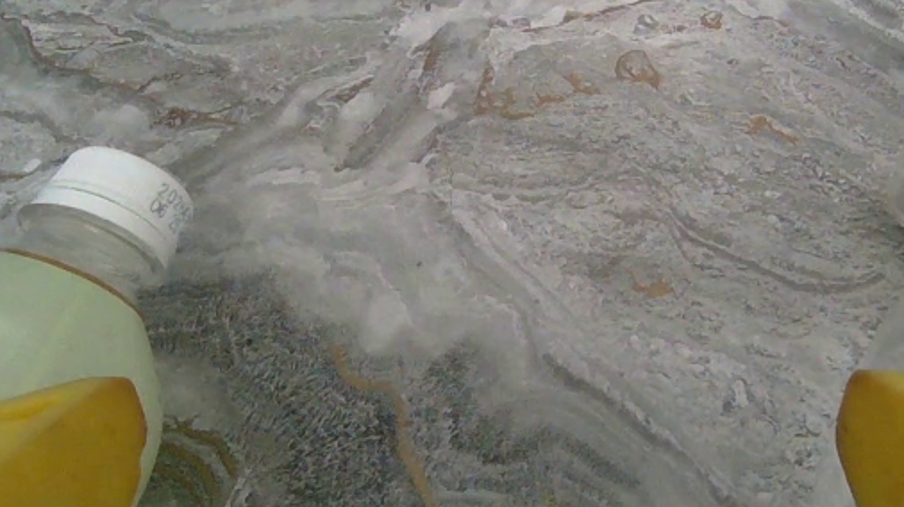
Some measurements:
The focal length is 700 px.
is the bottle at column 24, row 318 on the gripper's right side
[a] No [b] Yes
a
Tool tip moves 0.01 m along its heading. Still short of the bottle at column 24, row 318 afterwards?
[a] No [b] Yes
b
